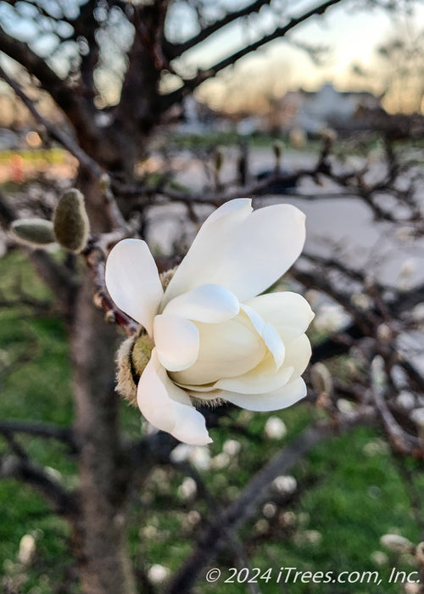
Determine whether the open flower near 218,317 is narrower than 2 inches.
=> No.
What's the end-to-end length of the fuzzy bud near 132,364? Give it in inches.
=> 1
